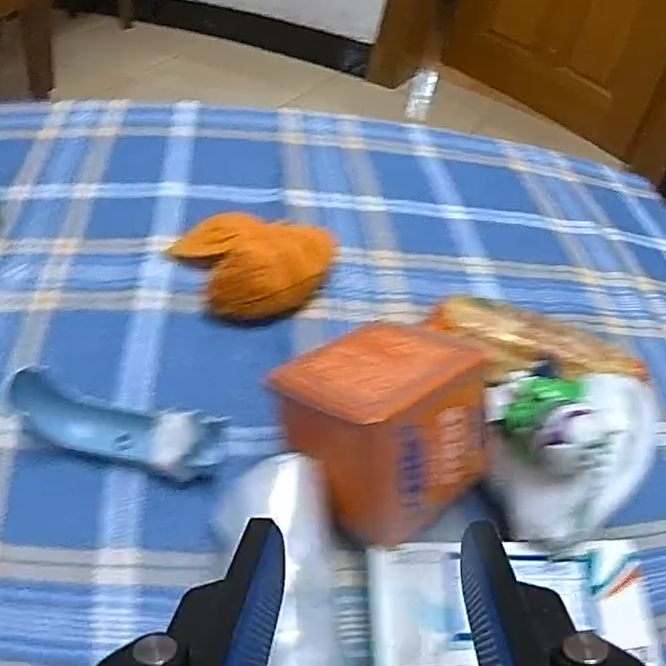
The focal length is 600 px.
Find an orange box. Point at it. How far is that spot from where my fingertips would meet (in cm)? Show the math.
Where the fingertips would meet: at (379, 538), depth ≈ 13.1 cm
Orange box: at (384, 403), depth ≈ 15.0 cm
Forward = object depth - fingertip depth = 15.0 - 13.1 = 1.9 cm
Right of the fingertips ≈ 0.1 cm
Down from the fingertips ≈ -2.9 cm
Total distance = √(forward² + right² + down²) = √(1.9² + 0.1² + (-2.9)²) = 3.5 cm
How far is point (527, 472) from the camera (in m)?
0.176
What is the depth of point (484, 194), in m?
0.344
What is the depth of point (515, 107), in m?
1.906
